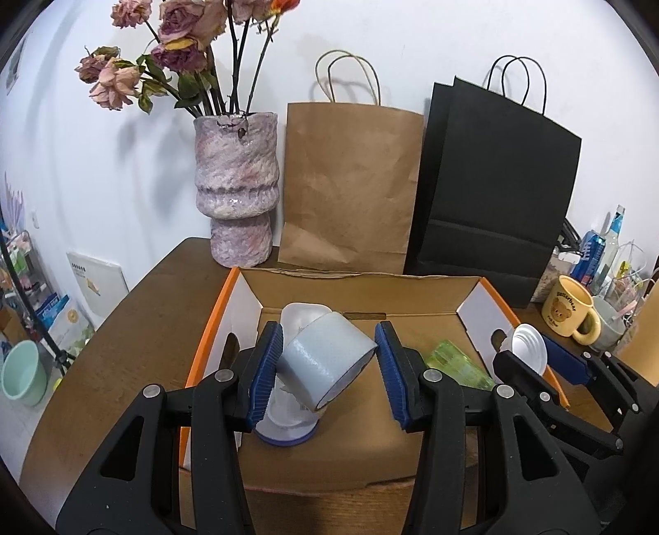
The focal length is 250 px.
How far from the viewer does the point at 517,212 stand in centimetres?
28.6

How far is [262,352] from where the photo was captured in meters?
0.09

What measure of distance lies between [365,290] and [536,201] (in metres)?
0.29

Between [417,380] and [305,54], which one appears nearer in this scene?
[417,380]

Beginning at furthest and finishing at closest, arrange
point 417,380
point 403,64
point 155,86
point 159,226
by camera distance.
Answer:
point 159,226 → point 403,64 → point 155,86 → point 417,380

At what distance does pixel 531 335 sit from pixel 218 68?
0.54 meters

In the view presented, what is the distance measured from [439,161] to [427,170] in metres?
0.03

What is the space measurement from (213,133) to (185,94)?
0.08 meters

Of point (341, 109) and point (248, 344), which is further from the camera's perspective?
point (341, 109)

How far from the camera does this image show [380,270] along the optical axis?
1.265ft

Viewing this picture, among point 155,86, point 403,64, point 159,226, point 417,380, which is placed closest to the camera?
point 417,380

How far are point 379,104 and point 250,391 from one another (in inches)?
15.57

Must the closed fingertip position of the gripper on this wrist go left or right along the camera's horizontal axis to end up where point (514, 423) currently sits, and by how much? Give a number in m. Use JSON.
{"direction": "right", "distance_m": 0.055}

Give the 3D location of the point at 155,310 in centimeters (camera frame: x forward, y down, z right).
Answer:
(28.7, 6.8, -23.7)

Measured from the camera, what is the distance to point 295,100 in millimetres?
344

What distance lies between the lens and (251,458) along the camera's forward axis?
0.512 feet

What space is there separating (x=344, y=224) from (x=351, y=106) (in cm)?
17.3

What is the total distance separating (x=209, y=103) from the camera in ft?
0.86

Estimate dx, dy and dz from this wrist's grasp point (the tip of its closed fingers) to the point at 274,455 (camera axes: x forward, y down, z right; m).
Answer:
(0.032, 0.127, -0.044)

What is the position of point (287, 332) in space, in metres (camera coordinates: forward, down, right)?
(0.168, 0.049, -0.028)

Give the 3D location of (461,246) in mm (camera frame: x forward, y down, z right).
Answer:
(323, -21, 188)

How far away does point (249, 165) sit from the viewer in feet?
0.99

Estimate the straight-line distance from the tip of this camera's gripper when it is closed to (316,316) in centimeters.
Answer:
5.2

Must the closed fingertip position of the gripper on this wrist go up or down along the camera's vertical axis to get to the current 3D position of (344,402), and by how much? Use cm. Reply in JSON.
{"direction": "down", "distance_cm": 10.1}

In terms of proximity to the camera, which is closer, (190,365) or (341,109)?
(190,365)

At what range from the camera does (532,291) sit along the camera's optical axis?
13.32 inches

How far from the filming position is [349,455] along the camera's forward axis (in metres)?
0.17
